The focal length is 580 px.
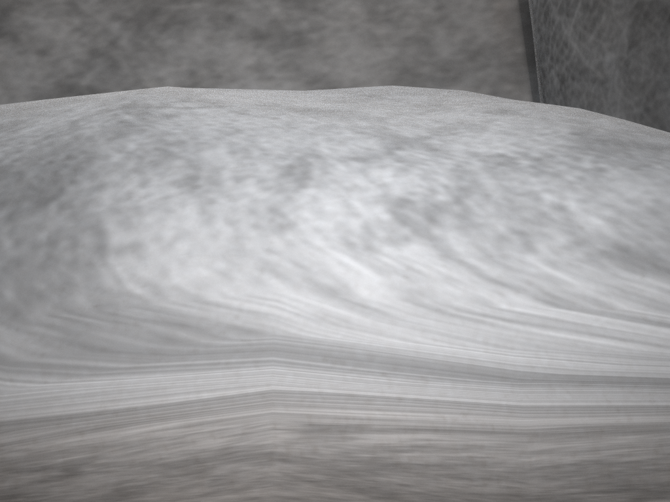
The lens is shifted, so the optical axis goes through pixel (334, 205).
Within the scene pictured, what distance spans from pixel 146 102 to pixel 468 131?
0.12 metres

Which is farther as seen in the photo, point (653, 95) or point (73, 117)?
point (653, 95)

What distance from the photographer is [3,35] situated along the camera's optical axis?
45 cm

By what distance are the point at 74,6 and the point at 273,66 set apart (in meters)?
0.16

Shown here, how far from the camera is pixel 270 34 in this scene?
439 mm

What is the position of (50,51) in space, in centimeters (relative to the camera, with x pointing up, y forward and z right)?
(12, 45, -22)

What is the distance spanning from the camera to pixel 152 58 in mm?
443

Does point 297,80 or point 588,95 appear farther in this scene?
point 297,80

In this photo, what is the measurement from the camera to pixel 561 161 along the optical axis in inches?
7.4

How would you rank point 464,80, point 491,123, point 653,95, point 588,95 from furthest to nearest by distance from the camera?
point 464,80, point 588,95, point 653,95, point 491,123

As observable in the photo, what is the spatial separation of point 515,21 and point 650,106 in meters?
0.14

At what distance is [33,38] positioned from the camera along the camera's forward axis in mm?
448

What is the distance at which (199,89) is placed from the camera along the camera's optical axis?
0.29m

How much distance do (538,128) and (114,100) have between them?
0.53 ft

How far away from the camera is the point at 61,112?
22cm

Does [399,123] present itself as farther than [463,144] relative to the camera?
Yes

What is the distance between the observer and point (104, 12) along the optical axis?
445 mm

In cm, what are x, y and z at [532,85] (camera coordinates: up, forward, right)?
(9, 43, 15)

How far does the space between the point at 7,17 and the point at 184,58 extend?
0.14 metres

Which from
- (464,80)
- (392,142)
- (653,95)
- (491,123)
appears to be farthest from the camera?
(464,80)

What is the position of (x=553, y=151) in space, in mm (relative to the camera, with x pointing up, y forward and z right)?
(18, 194, 73)

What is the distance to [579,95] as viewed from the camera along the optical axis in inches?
14.6

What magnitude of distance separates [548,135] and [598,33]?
0.19 metres
